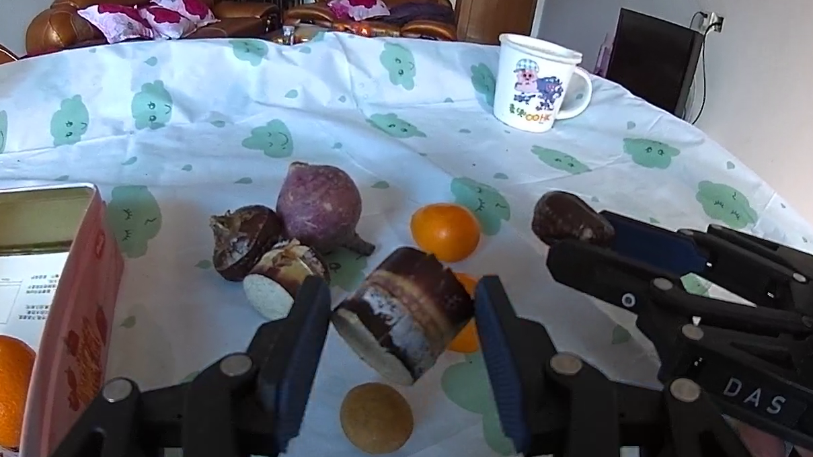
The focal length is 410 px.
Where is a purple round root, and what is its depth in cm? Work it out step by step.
Location: (318, 204)
Opposite edges: (276, 207), (361, 209)
Span in the image = √((361 - 276)² + (209 - 207)²) = 85 px
Real span ≈ 4.5 cm
Distance from the camera = focal length × real span / span in the image = 410 × 4.5 / 85 = 21.7 cm
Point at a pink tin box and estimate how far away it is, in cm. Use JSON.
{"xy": [76, 261], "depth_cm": 13.1}
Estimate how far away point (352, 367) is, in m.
0.167
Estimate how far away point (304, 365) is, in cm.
8.5
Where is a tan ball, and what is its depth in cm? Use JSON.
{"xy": [376, 417], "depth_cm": 12.6}
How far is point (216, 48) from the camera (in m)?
0.391
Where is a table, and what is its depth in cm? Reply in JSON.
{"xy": [345, 99], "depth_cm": 44.1}
